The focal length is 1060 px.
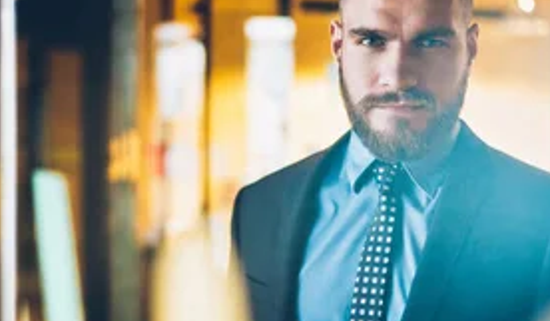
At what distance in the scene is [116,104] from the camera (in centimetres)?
516

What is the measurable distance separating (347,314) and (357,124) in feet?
0.90

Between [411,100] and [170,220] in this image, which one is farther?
[170,220]

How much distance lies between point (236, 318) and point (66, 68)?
12.7 feet

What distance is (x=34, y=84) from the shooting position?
4.89m

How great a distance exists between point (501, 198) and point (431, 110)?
160mm

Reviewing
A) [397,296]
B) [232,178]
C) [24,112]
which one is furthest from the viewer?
[24,112]

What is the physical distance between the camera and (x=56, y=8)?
564 centimetres

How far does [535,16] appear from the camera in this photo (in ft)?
10.1

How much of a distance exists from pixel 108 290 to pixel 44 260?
38 centimetres

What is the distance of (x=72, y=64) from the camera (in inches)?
209

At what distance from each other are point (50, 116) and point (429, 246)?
3956mm

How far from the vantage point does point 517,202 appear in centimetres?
147

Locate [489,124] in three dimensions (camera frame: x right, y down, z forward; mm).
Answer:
(480, -80, 2411)

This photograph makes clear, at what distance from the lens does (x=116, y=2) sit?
5.53m

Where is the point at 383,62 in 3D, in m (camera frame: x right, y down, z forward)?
(0.16, -0.14, 1.54)

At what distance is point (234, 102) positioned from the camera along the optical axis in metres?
3.78

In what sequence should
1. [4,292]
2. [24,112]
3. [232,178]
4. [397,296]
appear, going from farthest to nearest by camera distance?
[24,112], [232,178], [4,292], [397,296]

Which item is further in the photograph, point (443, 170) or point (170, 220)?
point (170, 220)

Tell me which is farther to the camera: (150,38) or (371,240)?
(150,38)

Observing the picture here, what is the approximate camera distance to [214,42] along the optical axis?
3.97 meters

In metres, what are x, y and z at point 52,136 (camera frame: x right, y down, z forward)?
(-1.05, -0.11, 5.03)

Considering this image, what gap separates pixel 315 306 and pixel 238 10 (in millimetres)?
2617
